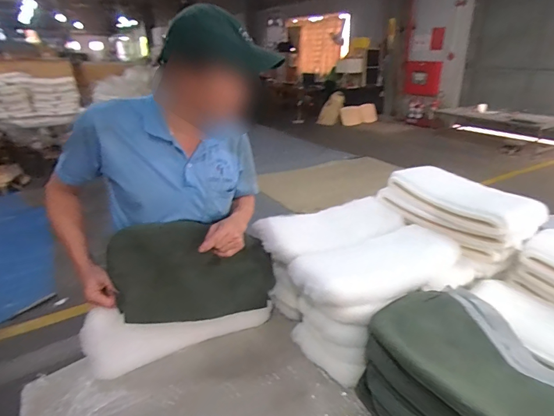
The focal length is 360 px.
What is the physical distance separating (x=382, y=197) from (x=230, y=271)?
58.7cm

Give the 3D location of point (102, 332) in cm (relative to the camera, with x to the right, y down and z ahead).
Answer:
(-40.7, 29.2, 88.1)

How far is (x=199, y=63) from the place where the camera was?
0.832 metres

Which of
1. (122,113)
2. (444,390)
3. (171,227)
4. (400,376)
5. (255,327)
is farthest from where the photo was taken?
(255,327)

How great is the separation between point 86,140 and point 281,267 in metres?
0.602

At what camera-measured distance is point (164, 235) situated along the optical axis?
36.75 inches

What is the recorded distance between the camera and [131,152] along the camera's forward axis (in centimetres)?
89.8

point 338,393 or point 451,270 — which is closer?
point 338,393

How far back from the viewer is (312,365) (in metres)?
0.926

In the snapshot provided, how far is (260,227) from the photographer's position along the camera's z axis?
3.505ft

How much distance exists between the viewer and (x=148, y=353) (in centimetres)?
95.0

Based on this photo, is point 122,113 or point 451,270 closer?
point 122,113

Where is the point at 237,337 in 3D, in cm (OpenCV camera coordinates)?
(-11.3, 37.1, 105.4)

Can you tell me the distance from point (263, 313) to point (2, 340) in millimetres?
1858

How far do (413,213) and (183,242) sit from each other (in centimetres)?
71.6

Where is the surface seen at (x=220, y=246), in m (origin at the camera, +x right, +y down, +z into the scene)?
(-0.137, 0.094, 0.905)

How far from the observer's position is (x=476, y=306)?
808 mm

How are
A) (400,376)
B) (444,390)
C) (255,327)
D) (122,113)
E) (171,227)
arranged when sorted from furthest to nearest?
(255,327) → (171,227) → (122,113) → (400,376) → (444,390)

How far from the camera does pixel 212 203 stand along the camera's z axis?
3.186 ft

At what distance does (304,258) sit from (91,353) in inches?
22.15

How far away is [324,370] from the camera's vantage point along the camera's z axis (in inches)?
35.81

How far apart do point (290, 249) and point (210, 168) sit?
310mm

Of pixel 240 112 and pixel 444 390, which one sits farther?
pixel 240 112
